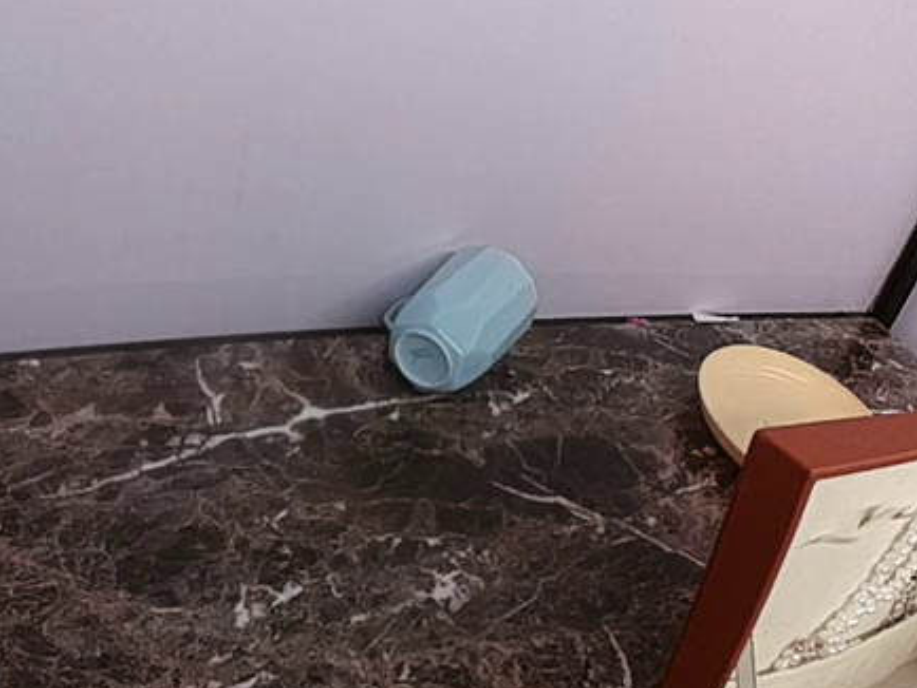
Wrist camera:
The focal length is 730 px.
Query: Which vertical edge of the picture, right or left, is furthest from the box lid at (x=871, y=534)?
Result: left
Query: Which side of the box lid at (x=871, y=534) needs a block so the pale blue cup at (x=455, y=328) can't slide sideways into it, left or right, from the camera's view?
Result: left
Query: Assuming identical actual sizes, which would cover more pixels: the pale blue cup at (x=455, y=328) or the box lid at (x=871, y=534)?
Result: the box lid
